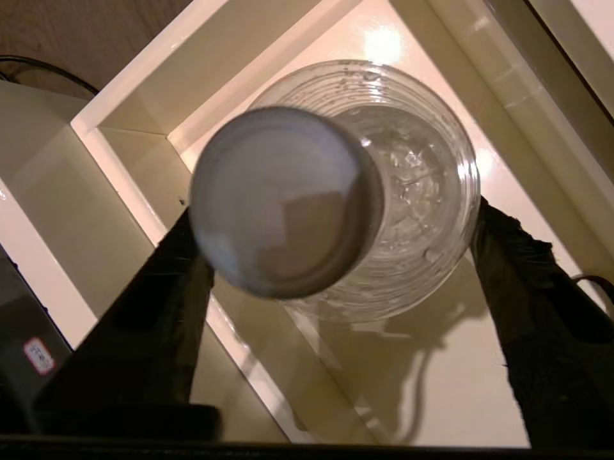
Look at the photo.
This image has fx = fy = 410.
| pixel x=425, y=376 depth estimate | 25.9 cm |
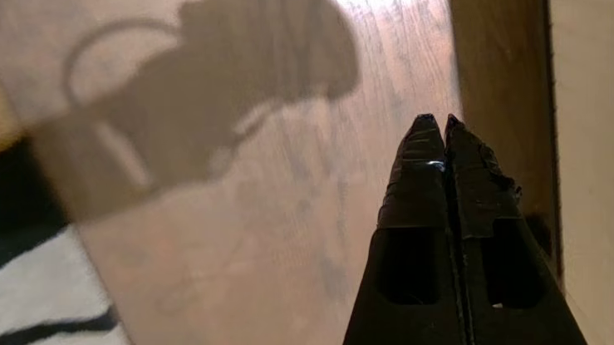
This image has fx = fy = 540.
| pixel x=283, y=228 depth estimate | 55.7 cm |
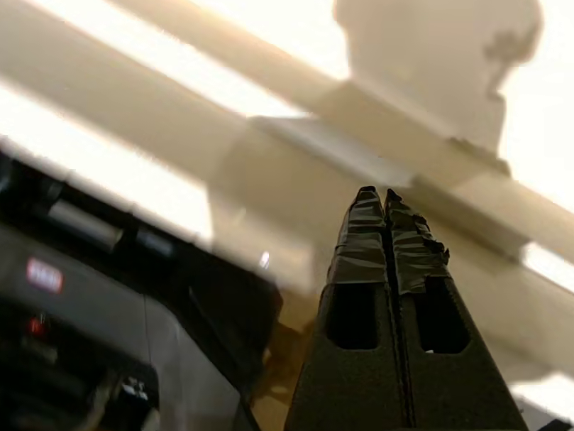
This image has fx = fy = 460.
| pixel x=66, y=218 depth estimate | 47.6 cm |
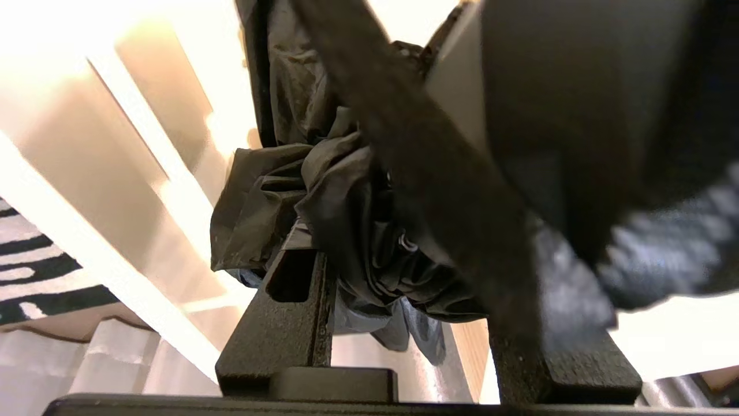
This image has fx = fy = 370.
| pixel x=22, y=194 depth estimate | 13.9 cm |
